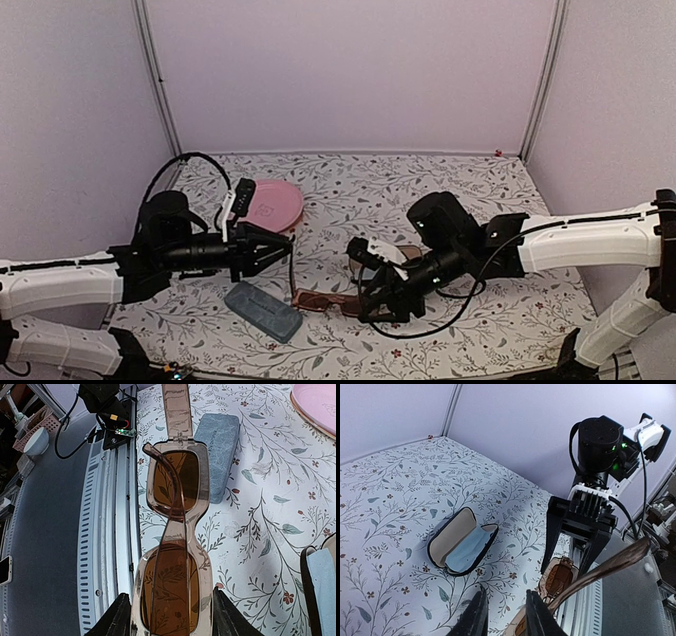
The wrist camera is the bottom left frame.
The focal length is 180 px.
After going 300 millimetres forward, am I still short of the grey-blue case at (220, 442)?

no

After going 26 millimetres forward, am I still short of the reddish-brown sunglasses at (173, 489)?

yes

Move the end effector until it points at the reddish-brown sunglasses at (173, 489) — how far in each direction, sideways and vertical in millimetres?

2 millimetres to the right, then 50 millimetres up

what correction lines the end effector up with the grey-blue case at (220, 442)? horizontal and vertical
Measure in millimetres.

77 millimetres to the right, then 72 millimetres up

